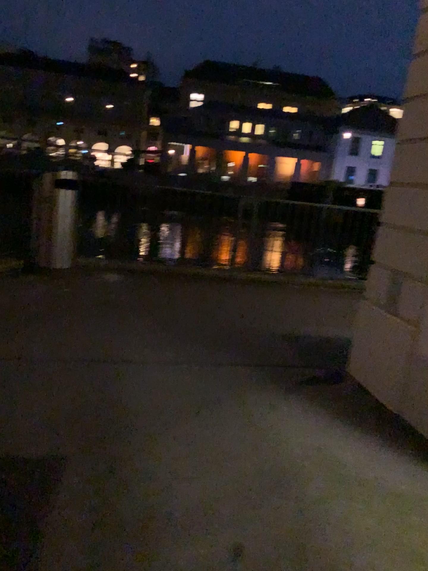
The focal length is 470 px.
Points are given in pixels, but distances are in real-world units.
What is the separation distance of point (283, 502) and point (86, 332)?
2.23m

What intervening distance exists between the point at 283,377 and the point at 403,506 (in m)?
1.36

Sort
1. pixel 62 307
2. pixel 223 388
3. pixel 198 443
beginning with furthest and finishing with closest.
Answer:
1. pixel 62 307
2. pixel 223 388
3. pixel 198 443

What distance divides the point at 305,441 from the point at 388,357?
2.97 feet

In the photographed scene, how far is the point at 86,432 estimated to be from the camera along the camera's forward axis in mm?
2412

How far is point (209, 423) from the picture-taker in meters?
2.59

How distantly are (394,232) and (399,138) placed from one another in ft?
1.99

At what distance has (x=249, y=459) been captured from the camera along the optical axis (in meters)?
2.29

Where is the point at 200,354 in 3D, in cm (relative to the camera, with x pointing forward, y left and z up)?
(357, 9, -57)

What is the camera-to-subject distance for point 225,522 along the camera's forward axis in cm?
187

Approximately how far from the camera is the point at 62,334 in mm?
3660

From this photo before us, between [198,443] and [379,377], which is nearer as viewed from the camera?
[198,443]

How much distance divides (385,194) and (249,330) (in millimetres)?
1759

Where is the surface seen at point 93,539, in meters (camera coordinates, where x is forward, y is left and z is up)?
(1.72, 0.43, -0.95)

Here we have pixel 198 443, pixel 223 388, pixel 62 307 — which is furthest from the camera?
pixel 62 307

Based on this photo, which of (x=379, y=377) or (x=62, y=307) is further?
(x=62, y=307)

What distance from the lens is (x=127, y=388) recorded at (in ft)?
9.53

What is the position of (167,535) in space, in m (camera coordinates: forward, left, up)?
(1.77, 0.17, -0.96)

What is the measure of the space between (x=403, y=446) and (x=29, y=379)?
2217 mm

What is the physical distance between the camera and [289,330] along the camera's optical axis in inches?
172

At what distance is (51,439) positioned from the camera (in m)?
2.34

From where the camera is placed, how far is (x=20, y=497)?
193 centimetres
